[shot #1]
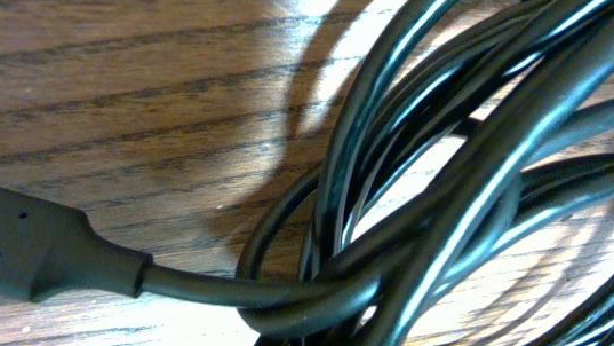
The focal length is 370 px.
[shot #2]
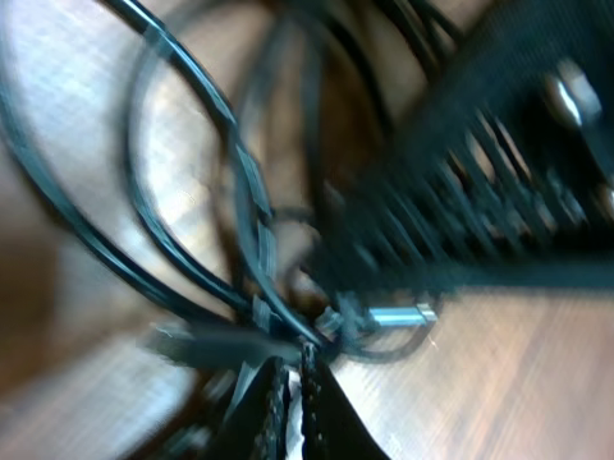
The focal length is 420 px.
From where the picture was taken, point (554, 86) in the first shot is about 4.5 cm away.
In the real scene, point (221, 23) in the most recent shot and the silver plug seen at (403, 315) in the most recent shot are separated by 12.1 cm, point to point.
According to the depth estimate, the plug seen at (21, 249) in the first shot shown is 6.4 cm from the camera.
